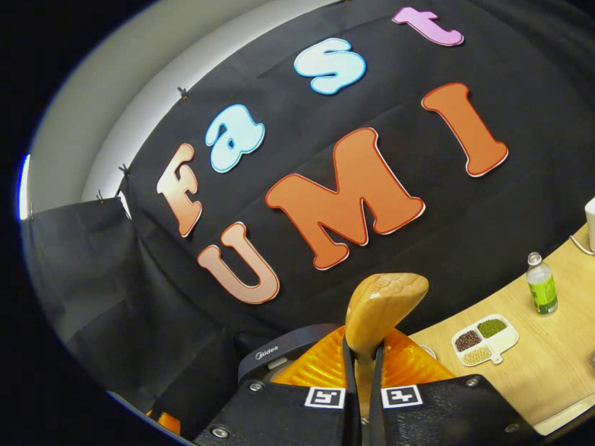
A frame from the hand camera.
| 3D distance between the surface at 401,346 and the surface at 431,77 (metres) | 0.711 |
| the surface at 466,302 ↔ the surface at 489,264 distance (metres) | 0.157 |
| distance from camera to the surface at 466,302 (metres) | 0.530 |
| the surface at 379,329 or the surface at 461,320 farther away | surface at 461,320 |
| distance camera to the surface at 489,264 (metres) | 0.487 |
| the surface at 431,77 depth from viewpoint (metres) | 0.446 |
